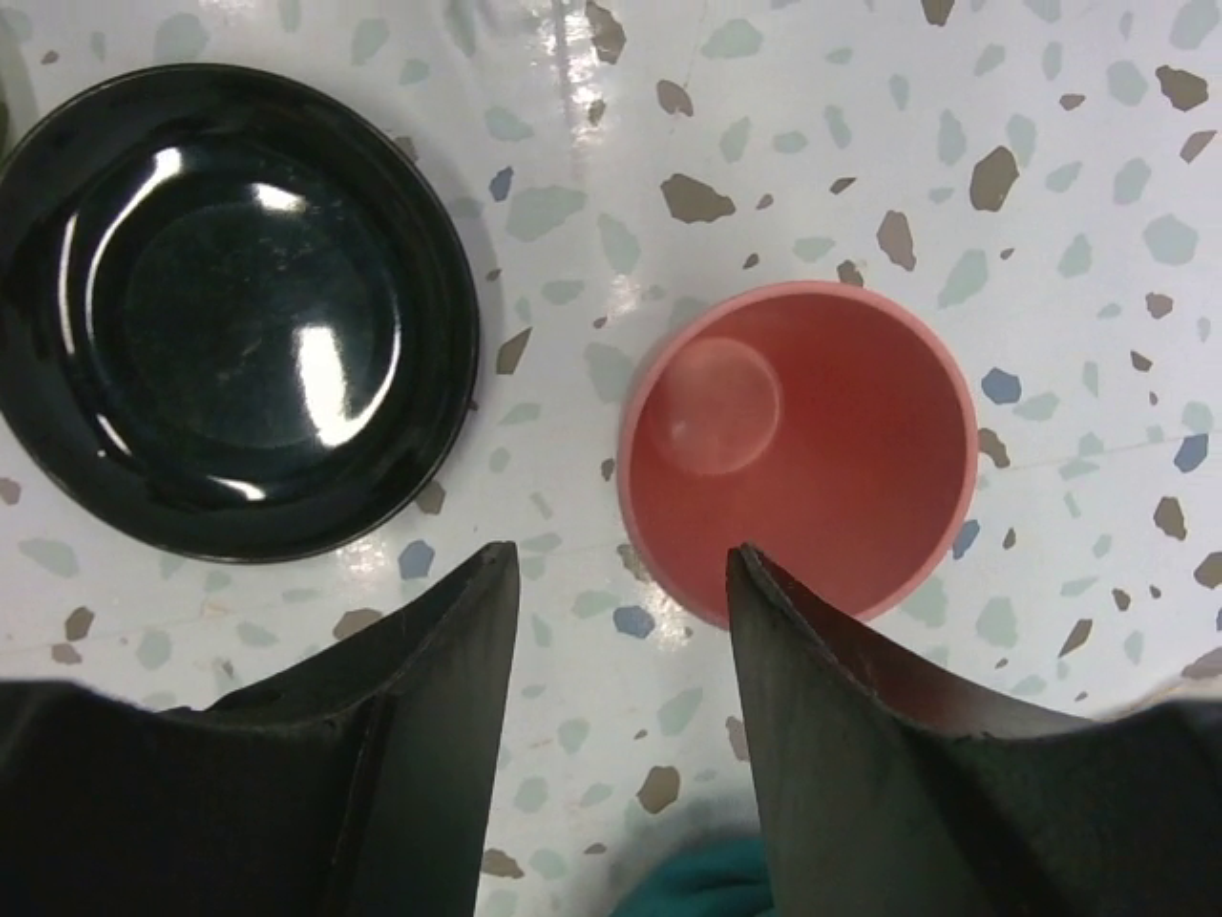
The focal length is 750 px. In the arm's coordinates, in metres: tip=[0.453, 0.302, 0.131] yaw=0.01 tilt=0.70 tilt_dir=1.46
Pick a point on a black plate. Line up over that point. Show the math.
Black plate: at (239, 314)
Spot straight below the gripper: (589, 461)
Gap right in the image ≈ -0.113 m
Gap up in the image ≈ 0.051 m
Image right, in the arm's axes = (cos(yaw), sin(yaw)) = (cos(0.01), sin(0.01)) = (1.000, 0.010)
Image up, in the arm's axes = (-sin(yaw), cos(yaw)) = (-0.010, 1.000)
Move = gap right × image right + gap up × image up = -0.113 × (1.000, 0.010) + 0.051 × (-0.010, 1.000) = (-0.114, 0.050) m
New position = tip + move = (0.453, 0.302) + (-0.114, 0.050) = (0.339, 0.352) m
Distance to move = √((-0.114)² + 0.050²) = 0.124 m
Lined up to begin with (within 0.02 m)? 0.124 ≥ 0.02, so no
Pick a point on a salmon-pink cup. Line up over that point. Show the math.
Salmon-pink cup: at (799, 428)
Spot straight below the gripper: (589, 461)
Gap right in the image ≈ 0.069 m
Gap up in the image ≈ 0.013 m
Image right, in the arm's axes = (cos(yaw), sin(yaw)) = (cos(0.01), sin(0.01)) = (1.000, 0.010)
Image up, in the arm's axes = (-sin(yaw), cos(yaw)) = (-0.010, 1.000)
Move = gap right × image right + gap up × image up = 0.069 × (1.000, 0.010) + 0.013 × (-0.010, 1.000) = (0.069, 0.014) m
New position = tip + move = (0.453, 0.302) + (0.069, 0.014) = (0.522, 0.316) m
Distance to move = √(0.069² + 0.014²) = 0.070 m
Lined up to begin with (within 0.02 m)? 0.070 ≥ 0.02, so no
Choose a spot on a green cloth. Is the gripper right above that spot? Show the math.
Green cloth: at (718, 879)
Spot straight below the gripper: (589, 461)
Gap right in the image ≈ 0.044 m
Gap up in the image ≈ -0.148 m
Image right, in the arm's axes = (cos(yaw), sin(yaw)) = (cos(0.01), sin(0.01)) = (1.000, 0.010)
Image up, in the arm's axes = (-sin(yaw), cos(yaw)) = (-0.010, 1.000)
Move = gap right × image right + gap up × image up = 0.044 × (1.000, 0.010) + (-0.148) × (-0.010, 1.000) = (0.045, -0.148) m
New position = tip + move = (0.453, 0.302) + (0.045, -0.148) = (0.498, 0.154) m
Distance to move = √(0.045² + (-0.148)²) = 0.155 m
Lined up (within 0.02 m)? 0.155 ≥ 0.02, so no
